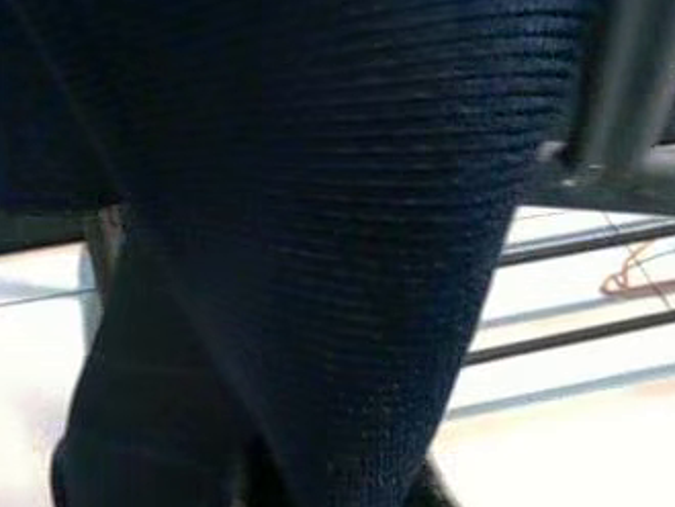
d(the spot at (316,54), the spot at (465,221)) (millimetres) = 17
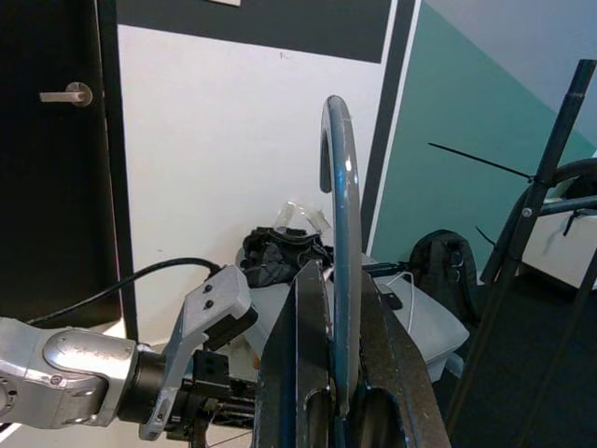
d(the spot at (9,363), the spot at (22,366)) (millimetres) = 7
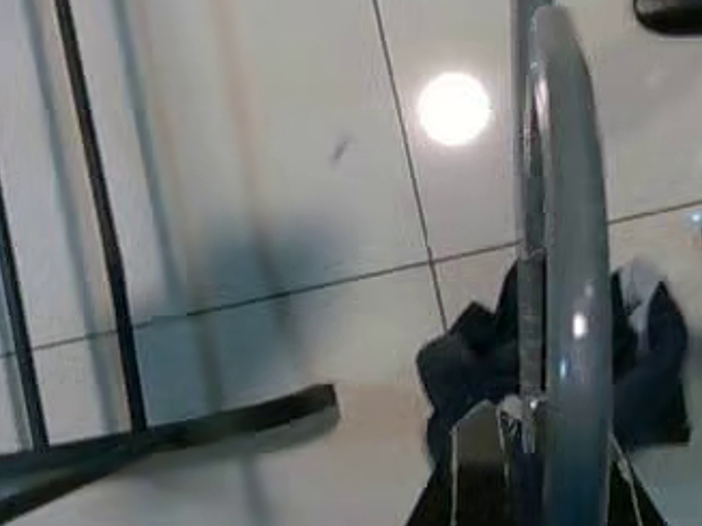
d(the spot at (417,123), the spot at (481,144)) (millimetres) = 70
